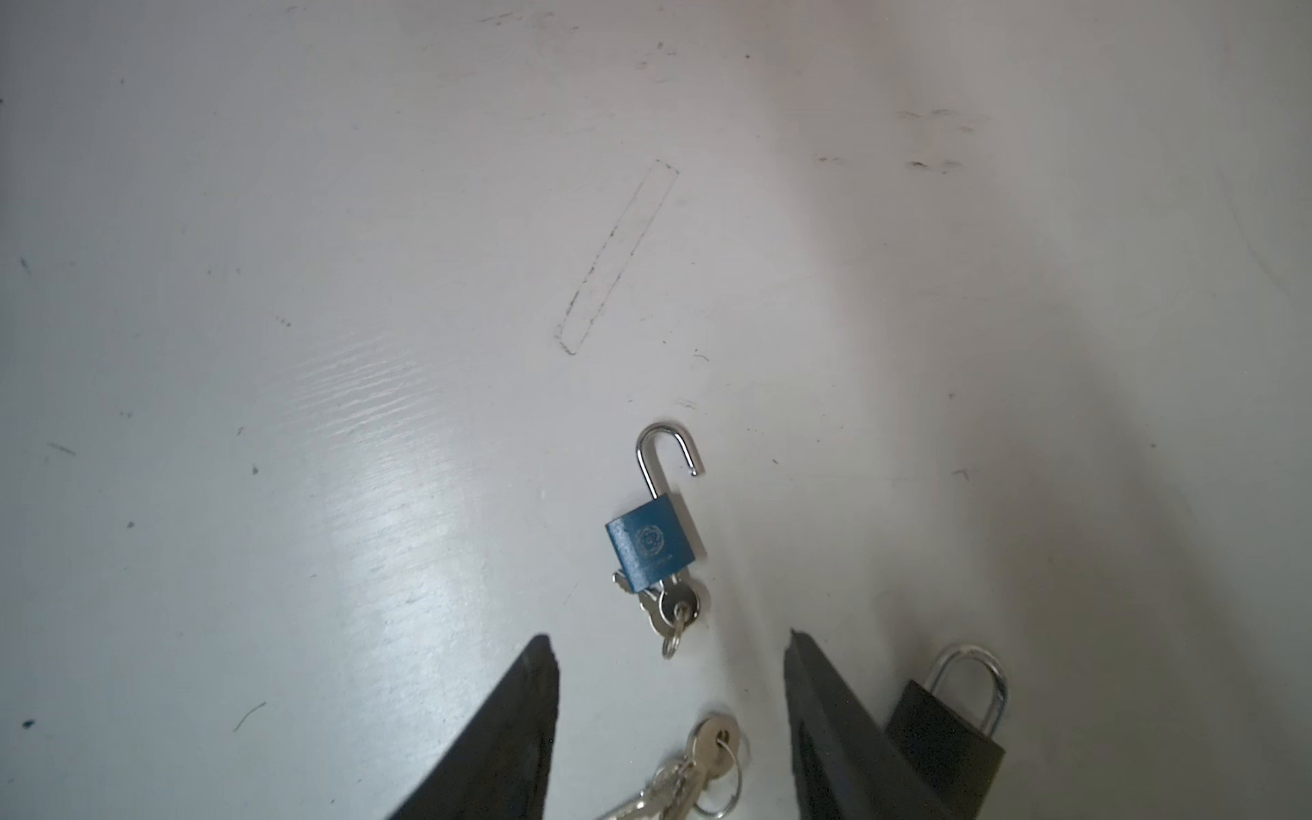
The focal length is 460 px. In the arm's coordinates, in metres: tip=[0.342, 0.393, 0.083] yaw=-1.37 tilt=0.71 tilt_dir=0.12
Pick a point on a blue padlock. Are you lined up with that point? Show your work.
Blue padlock: at (653, 551)
Going straight down, the gripper lands at: (655, 602)
Gap right in the picture ≈ -0.001 m
Gap up in the picture ≈ 0.015 m
Picture right, in the arm's axes = (cos(yaw), sin(yaw)) = (cos(-1.37), sin(-1.37)) = (0.199, -0.980)
Picture up, in the arm's axes = (-sin(yaw), cos(yaw)) = (0.980, 0.199)
Move = gap right × picture right + gap up × picture up = -0.001 × (0.199, -0.980) + 0.015 × (0.980, 0.199) = (0.015, 0.004) m
Goal = tip + move = (0.342, 0.393) + (0.015, 0.004) = (0.357, 0.397) m
Length of the move = √(0.015² + 0.004²) = 0.016 m
Lined up (within 0.02 m)? 0.016 < 0.02, so yes
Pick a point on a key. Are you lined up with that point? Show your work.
Key: at (713, 744)
Going straight down, the gripper lands at: (655, 602)
Gap right in the picture ≈ 0.019 m
Gap up in the picture ≈ -0.043 m
Picture right, in the arm's axes = (cos(yaw), sin(yaw)) = (cos(-1.37), sin(-1.37)) = (0.199, -0.980)
Picture up, in the arm's axes = (-sin(yaw), cos(yaw)) = (0.980, 0.199)
Move = gap right × picture right + gap up × picture up = 0.019 × (0.199, -0.980) + (-0.043) × (0.980, 0.199) = (-0.038, -0.027) m
Goal = tip + move = (0.342, 0.393) + (-0.038, -0.027) = (0.304, 0.366) m
Length of the move = √((-0.038)² + (-0.027)²) = 0.047 m
Lined up (within 0.02 m)? 0.047 ≥ 0.02, so no
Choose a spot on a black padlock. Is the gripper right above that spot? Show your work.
Black padlock: at (954, 756)
Going straight down, the gripper lands at: (655, 602)
Gap right in the picture ≈ 0.096 m
Gap up in the picture ≈ -0.045 m
Picture right, in the arm's axes = (cos(yaw), sin(yaw)) = (cos(-1.37), sin(-1.37)) = (0.199, -0.980)
Picture up, in the arm's axes = (-sin(yaw), cos(yaw)) = (0.980, 0.199)
Move = gap right × picture right + gap up × picture up = 0.096 × (0.199, -0.980) + (-0.045) × (0.980, 0.199) = (-0.025, -0.103) m
Goal = tip + move = (0.342, 0.393) + (-0.025, -0.103) = (0.317, 0.290) m
Length of the move = √((-0.025)² + (-0.103)²) = 0.106 m
Lined up (within 0.02 m)? 0.106 ≥ 0.02, so no
